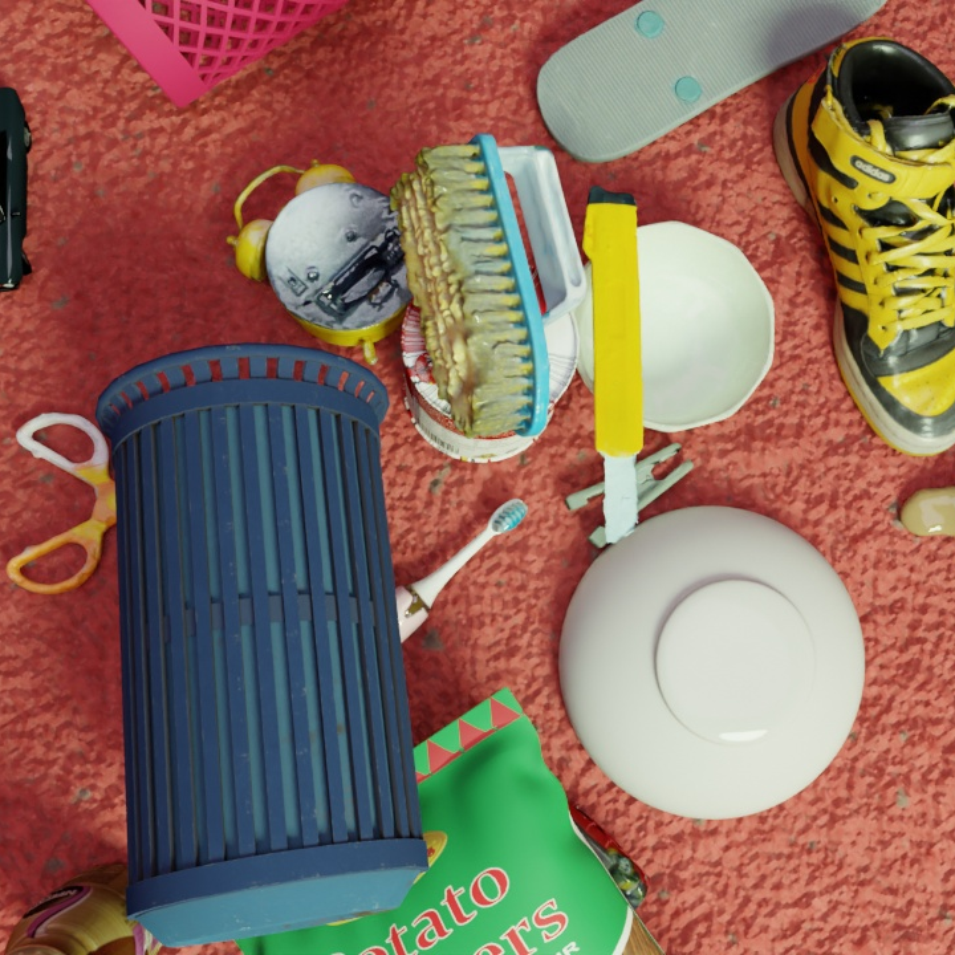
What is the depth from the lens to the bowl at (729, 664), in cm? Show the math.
Opposite edges: (711, 506), (711, 819)
True size parallel to the image plane ≈ 17.2 cm
Size in pixels = 819 - 506 = 313 px
Focal length ≈ 1220 px
Distance from the camera = focal length · true size / size in pixels = 1220 · 17.2 / 313 = 67.0 cm
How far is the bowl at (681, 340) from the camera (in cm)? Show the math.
Opposite edges: (674, 221), (674, 432)
True size parallel to the image plane ≈ 12.0 cm
Size in pixels = 432 - 221 = 211 px
Distance from the camera = focal length · true size / size in pixels = 1220 · 12.0 / 211 = 69.4 cm
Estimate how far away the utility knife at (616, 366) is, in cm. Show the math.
Opposite edges: (607, 190), (621, 539)
True size parallel to the image plane ≈ 18.4 cm
Size in pixels = √((621 - 607)² + (539 - 190)²) = 349 px
Distance from the camera = focal length · true size / size in pixels = 1220 · 18.4 / 349 = 64.3 cm
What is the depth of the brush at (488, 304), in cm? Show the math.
Opposite edges: (461, 143), (538, 435)
True size parallel to the image plane ≈ 14.0 cm
Size in pixels = √((538 - 461)² + (435 - 143)²) = 302 px
Distance from the camera = focal length · true size / size in pixels = 1220 · 14.0 / 302 = 56.6 cm
